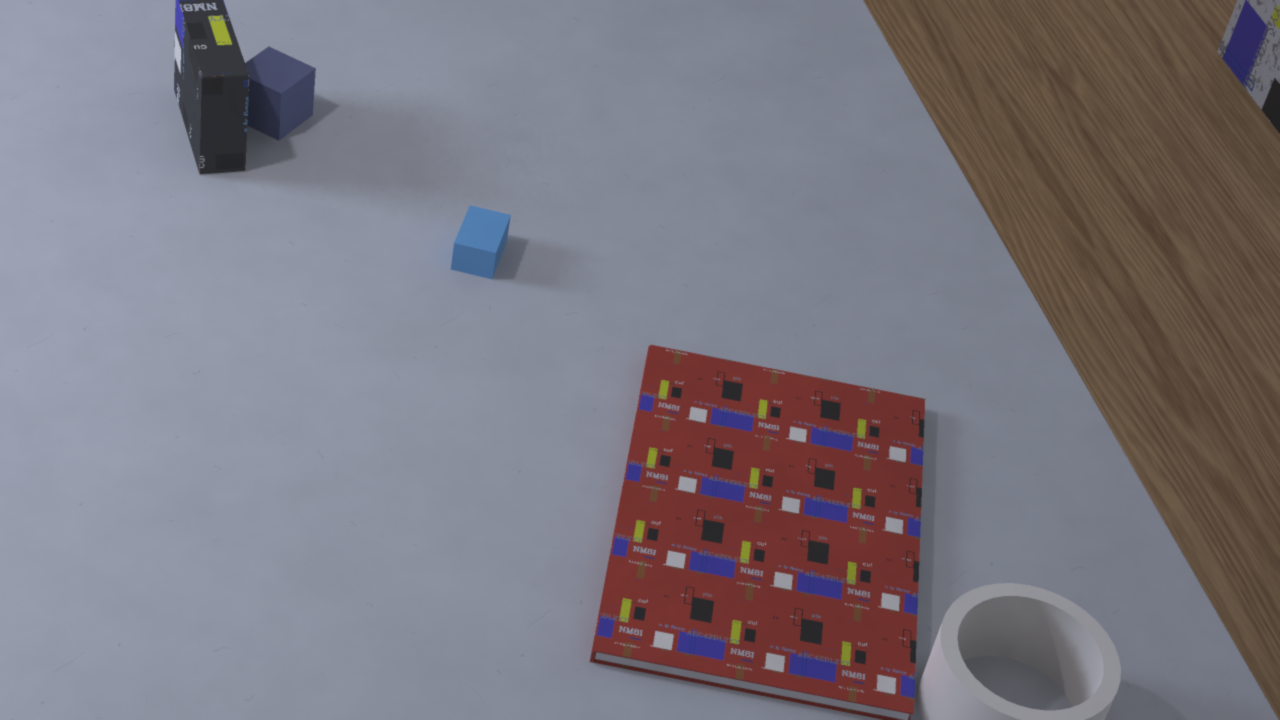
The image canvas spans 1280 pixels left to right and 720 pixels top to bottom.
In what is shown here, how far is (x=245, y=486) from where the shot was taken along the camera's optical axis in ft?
3.902

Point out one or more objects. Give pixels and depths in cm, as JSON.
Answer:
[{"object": "block", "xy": [480, 242], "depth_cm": 134.2}]

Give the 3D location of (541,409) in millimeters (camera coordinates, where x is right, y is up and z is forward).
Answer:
(-57, -29, 1270)

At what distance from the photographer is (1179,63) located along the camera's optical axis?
296.8cm

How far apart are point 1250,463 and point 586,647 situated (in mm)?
1411

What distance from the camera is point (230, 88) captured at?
134.6 cm

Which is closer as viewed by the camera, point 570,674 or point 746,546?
point 570,674

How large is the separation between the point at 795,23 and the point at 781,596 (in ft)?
1.917

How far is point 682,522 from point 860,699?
14.5 cm

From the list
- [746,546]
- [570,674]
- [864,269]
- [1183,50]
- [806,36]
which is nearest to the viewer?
[570,674]

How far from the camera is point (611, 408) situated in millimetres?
1280

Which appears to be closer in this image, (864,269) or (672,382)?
(672,382)

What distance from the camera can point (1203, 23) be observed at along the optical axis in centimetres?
305.7

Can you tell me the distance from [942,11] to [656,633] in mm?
1973

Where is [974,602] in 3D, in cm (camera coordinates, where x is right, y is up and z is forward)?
(17.3, -12.6, 114.0)

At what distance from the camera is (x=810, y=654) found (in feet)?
3.767

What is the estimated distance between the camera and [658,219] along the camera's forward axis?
4.663 ft

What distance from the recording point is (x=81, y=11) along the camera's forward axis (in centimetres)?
149.6
